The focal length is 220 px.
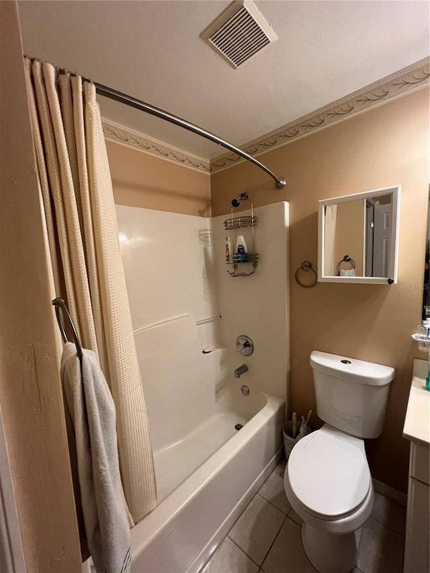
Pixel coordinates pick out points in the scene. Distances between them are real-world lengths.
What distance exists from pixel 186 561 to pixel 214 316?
4.61 feet

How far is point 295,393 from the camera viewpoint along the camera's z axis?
5.41 ft

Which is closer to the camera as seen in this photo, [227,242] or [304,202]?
[304,202]

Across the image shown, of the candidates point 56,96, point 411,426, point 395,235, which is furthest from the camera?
point 395,235

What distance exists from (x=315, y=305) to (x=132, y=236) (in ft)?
4.29

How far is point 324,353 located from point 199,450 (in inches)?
44.9

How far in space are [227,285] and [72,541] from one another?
5.37 ft

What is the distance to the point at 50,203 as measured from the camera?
688 mm

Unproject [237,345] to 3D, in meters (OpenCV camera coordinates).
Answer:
(0.19, 0.50, 1.89)

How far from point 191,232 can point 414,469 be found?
69.2 inches

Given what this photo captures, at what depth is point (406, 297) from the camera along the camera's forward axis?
3.80 ft

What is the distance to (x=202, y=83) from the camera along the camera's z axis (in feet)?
3.67

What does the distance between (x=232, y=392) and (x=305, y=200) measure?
165 centimetres

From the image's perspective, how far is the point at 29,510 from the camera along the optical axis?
0.33 metres

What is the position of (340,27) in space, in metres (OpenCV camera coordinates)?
(0.49, -1.01, 0.87)

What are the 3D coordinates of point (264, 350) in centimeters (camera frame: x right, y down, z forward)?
(38, 50, 173)

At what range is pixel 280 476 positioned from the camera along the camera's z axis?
1.52 metres

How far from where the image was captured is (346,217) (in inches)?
49.1

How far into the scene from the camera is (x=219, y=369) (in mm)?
1950

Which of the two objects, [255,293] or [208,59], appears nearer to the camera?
[208,59]

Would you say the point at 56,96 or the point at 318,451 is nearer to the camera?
the point at 56,96

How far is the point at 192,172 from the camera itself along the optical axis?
1852 millimetres

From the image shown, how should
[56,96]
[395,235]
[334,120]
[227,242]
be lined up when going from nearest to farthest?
[56,96], [395,235], [334,120], [227,242]
